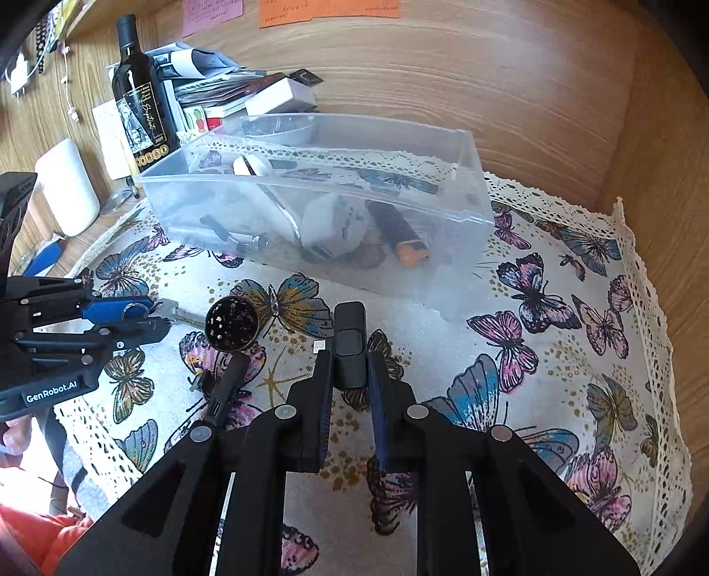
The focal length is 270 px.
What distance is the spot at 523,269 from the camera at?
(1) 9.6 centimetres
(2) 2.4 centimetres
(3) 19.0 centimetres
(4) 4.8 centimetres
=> (3)
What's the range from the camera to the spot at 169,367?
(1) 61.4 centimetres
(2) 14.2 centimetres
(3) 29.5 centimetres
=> (2)
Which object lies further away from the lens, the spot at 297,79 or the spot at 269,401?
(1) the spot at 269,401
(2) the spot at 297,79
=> (2)
